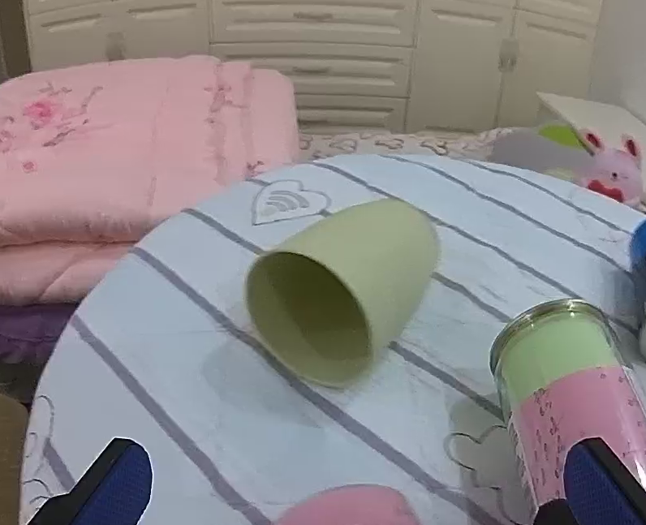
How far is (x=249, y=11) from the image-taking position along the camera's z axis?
5.682ft

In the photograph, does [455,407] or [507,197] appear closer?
[455,407]

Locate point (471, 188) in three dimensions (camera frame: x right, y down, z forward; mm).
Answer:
(134, -69, 438)

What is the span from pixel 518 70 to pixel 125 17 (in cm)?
160.7

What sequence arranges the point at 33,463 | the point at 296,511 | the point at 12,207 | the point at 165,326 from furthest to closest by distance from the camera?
1. the point at 12,207
2. the point at 165,326
3. the point at 33,463
4. the point at 296,511

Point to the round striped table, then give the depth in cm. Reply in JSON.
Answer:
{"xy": [218, 479], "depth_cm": 20.9}

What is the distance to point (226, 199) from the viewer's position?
0.410 m

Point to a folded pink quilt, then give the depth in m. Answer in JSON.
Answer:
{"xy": [56, 186], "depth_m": 0.740}

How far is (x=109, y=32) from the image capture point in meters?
1.732

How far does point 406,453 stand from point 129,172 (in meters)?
0.743

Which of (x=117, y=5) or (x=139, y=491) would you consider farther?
(x=117, y=5)

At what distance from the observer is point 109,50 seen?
1.776m

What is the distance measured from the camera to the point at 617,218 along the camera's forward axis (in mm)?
414

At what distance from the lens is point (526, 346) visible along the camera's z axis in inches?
8.14

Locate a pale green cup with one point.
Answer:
[342, 291]

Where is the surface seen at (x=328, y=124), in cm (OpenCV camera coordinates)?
(1.7, -57.1, 201.8)

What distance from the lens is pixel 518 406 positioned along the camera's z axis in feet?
0.638

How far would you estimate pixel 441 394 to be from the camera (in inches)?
10.00

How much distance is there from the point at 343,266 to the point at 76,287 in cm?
68.2

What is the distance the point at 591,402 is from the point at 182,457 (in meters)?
0.182
